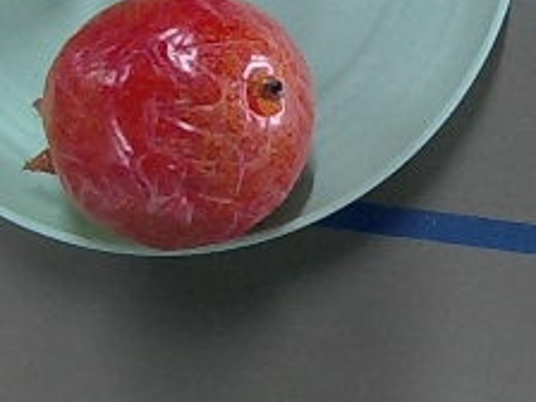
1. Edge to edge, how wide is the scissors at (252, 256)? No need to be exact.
not in view
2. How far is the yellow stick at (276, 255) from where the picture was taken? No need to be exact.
not found
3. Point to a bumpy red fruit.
(180, 113)
